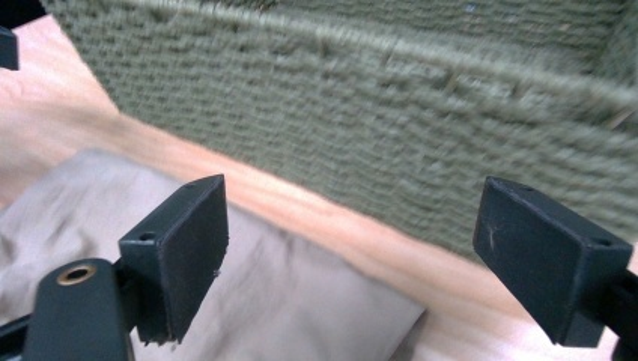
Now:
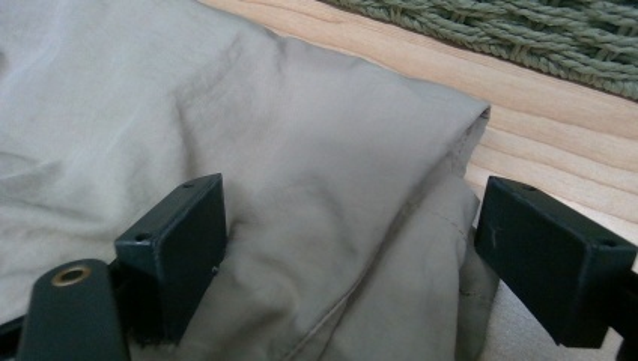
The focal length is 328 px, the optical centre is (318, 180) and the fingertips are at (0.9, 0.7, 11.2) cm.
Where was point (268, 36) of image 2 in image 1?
[281, 237]
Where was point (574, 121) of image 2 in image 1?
[494, 305]
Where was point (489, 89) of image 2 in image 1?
[435, 276]
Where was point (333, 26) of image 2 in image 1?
[327, 216]
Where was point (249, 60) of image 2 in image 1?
[267, 257]
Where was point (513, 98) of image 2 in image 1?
[452, 285]
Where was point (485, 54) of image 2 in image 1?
[433, 246]
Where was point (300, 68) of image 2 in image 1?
[301, 264]
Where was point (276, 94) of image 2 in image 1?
[285, 283]
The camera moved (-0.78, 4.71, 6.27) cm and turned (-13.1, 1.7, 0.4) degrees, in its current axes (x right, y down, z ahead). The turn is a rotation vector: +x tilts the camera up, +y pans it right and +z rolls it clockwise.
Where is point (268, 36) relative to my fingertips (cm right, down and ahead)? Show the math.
Match in image 1: (281, 237)
Lens distortion: small
Corrected for the turn = (281, 237) rotated by (13.1, -1.7, -0.4) degrees = (272, 162)
Parallax in y = 162 - 36 = 126 px
Pixels from centre = 162 - 180 = -18 px
Depth = (focal length * move down - pixels from centre * move ahead) / parallax = (328 * 4.71 - (-18) * 6.27) / 126 = (1544.88 - (-112.86)) / 126 = 1657.74 / 126 = 13.2 cm
Right of the camera = (x - centre x) * depth / focal length = (268 - 318) * 13.2 / 328 = -2.0 cm
Down from the camera = (y - centre y) * depth / focal length = (36 - 180) * 13.2 / 328 = -5.8 cm
Offset = (right, down, depth) - fingertips = (-2.0, -5.8, 13.2) - (0.9, 0.7, 11.2) = (-2.9, -6.5, 2.0) cm
If I closed now, would that point be between the fingertips? no
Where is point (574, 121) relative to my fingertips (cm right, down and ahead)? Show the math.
Match in image 1: (494, 305)
Lens distortion: small
Corrected for the turn = (494, 305) rotated by (13.1, -1.7, -0.4) degrees = (473, 222)
Parallax in x = 473 - 574 = -101 px
Pixels from centre = 473 - 318 = 155 px
Depth = (focal length * move right - pixels from centre * move ahead) / parallax = (328 * (-0.78) - 155 * 6.27) / (-101) = (-255.84 - 971.85) / (-101) = -1227.69 / (-101) = 12.2 cm
Right of the camera = (x - centre x) * depth / focal length = (574 - 318) * 12.2 / 328 = 9.5 cm
Down from the camera = (y - centre y) * depth / focal length = (121 - 180) * 12.2 / 328 = -2.2 cm
Offset = (right, down, depth) - fingertips = (9.5, -2.2, 12.2) - (0.9, 0.7, 11.2) = (8.6, -2.9, 1.0) cm
If I closed now, would that point be between the fingertips? no
